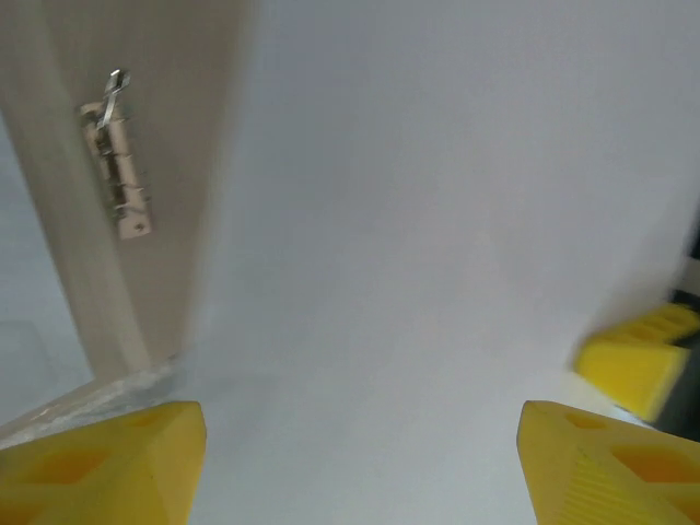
what is distance of the surface at [221, 15] to the camera
Give it in cm. Just the number.

38.9

Any idea how far the surface at [605, 377] is from the surface at [147, 304] (cm)? Just the number.

32.3

How far does the surface at [96, 193] sit from the surface at [221, 15] (cm)? Just the number.

20.2

How far away does the surface at [147, 304] sit from the point where this was shot (cm)? Just the number.

34.8

how far away is the surface at [246, 51] from the surface at [113, 190]
Give it in cm. Just the number.

19.2

How far away from the viewer does the surface at [76, 476] sit (cm)? Just the number.

7.1

